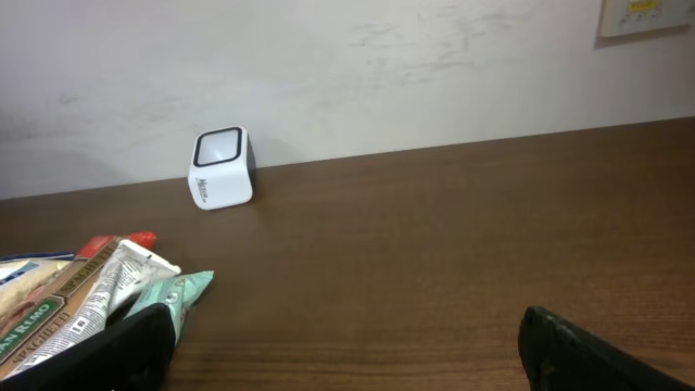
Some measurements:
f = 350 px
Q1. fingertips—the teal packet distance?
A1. From the end effector fingertips to the teal packet it is 28.3 centimeters.

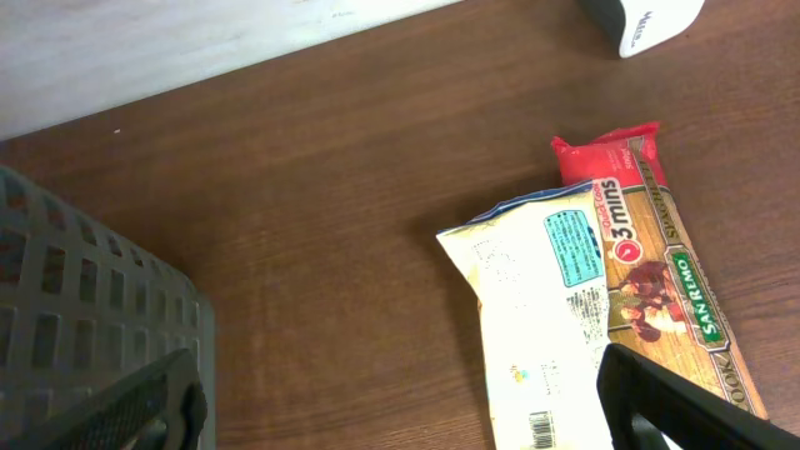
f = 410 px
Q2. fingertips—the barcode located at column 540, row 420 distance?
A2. From the end effector fingertips to the barcode located at column 540, row 420 it is 26.0 centimeters.

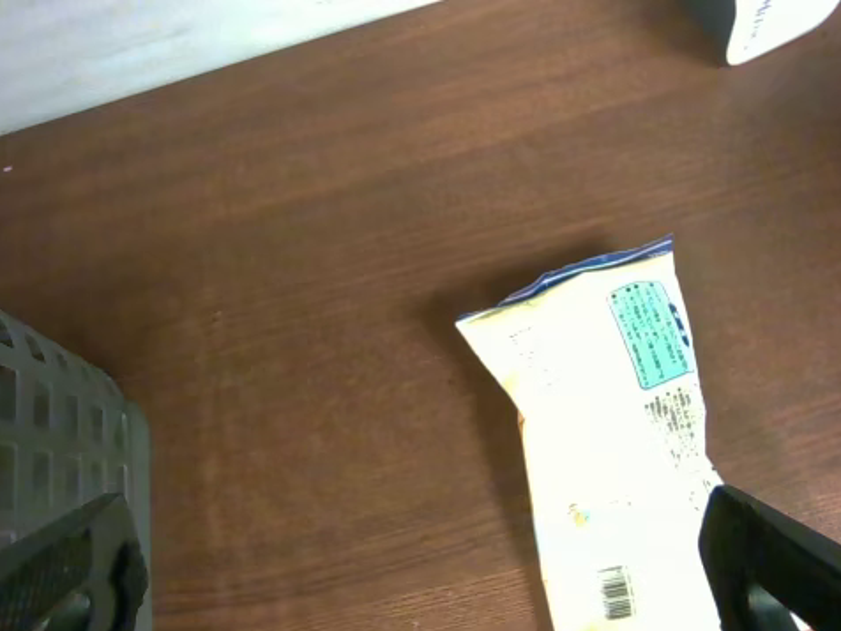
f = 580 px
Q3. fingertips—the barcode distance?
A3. From the end effector fingertips to the barcode it is 25.6 centimeters.

